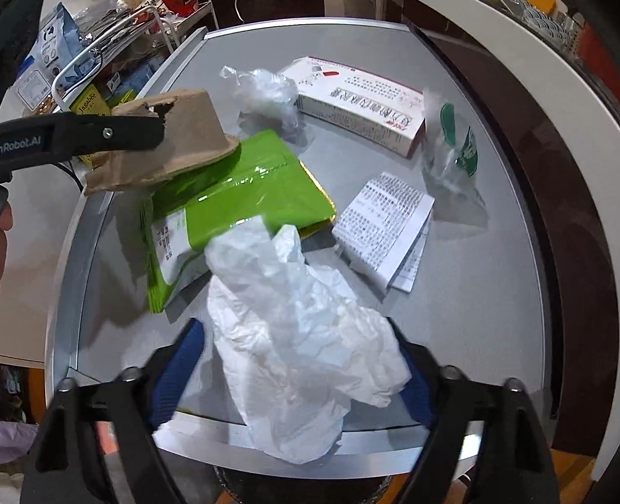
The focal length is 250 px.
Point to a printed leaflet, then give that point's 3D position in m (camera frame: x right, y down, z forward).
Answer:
(382, 224), at (0.035, -0.014, 0.121)

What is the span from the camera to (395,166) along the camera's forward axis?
0.532 feet

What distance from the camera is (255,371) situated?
0.092 m

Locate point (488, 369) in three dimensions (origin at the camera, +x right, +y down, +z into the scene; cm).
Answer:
(10.7, 6.8, 11.1)

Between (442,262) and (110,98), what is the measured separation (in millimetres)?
788

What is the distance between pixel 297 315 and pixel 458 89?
293 millimetres

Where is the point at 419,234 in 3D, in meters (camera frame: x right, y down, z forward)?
(0.065, -0.010, 0.140)

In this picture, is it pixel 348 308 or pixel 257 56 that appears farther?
pixel 257 56

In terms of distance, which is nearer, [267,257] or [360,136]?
[267,257]

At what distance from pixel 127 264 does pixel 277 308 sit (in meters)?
0.128

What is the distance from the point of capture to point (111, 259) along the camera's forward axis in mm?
146

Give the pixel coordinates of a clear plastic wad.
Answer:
(267, 95)

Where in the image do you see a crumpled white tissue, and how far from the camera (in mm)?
(300, 331), 87 mm

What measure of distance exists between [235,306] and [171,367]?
0.035 metres

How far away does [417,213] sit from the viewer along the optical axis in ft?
0.405

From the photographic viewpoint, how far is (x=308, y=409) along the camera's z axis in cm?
8.5

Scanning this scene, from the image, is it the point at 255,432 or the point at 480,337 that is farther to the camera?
the point at 480,337

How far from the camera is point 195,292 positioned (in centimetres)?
13.5

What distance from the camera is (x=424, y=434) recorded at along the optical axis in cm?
9.9

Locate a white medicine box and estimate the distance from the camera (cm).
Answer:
(361, 105), 15.9 cm

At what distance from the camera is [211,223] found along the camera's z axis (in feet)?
0.390

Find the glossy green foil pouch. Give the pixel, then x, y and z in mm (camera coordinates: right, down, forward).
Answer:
[238, 195], at (-38, -30, 129)
